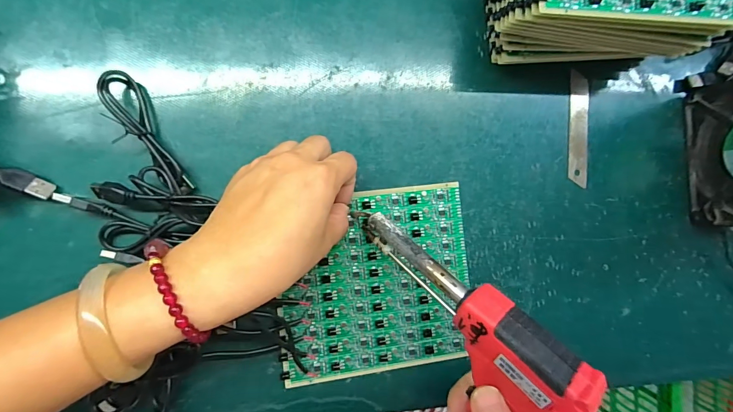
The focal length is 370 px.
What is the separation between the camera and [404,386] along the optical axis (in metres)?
0.294

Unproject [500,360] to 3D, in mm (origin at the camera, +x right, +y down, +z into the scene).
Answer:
(76, 88, 206)

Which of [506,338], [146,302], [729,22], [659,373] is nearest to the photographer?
[146,302]

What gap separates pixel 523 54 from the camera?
29.2 centimetres

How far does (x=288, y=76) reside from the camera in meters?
0.286

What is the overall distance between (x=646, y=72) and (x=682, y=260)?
17.4 cm

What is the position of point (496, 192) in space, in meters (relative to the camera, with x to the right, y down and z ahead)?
(0.110, -0.011, 0.308)

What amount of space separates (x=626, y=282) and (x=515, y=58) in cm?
22.0

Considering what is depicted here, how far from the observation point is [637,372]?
1.078 ft

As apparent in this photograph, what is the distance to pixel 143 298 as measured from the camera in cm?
17.4

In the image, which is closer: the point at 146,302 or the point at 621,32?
the point at 146,302

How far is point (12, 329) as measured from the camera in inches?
6.76

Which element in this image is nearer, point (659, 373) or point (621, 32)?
point (621, 32)

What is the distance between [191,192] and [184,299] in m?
0.117

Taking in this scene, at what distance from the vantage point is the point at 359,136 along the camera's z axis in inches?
11.56

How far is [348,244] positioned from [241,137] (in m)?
0.116

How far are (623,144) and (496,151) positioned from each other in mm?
120

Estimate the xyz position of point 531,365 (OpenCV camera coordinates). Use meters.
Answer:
(0.087, 0.084, 0.192)

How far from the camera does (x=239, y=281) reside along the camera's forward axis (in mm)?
187

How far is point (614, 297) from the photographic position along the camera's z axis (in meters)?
0.320

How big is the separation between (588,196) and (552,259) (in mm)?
65

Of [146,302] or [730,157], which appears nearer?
[146,302]

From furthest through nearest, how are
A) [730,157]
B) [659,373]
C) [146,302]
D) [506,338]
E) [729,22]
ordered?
[659,373] → [730,157] → [729,22] → [506,338] → [146,302]
